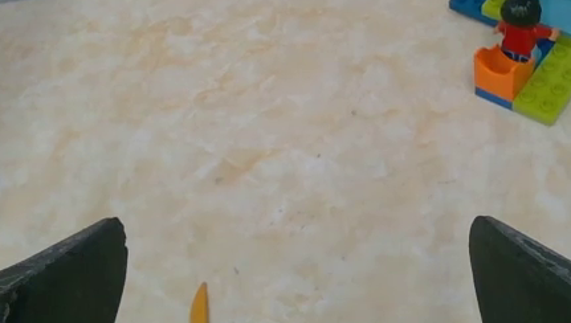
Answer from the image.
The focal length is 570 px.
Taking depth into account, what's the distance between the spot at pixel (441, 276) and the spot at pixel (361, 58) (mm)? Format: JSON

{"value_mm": 208}

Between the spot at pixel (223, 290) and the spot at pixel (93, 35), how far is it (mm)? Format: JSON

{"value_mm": 360}

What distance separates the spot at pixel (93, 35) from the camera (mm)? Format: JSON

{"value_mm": 646}

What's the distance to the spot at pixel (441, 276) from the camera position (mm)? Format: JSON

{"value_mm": 383}

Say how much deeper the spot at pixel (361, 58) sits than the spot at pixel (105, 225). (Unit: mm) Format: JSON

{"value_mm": 364}

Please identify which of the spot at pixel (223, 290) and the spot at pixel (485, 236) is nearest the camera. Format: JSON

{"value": "spot at pixel (485, 236)"}

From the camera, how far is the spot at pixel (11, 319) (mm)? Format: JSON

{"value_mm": 92}

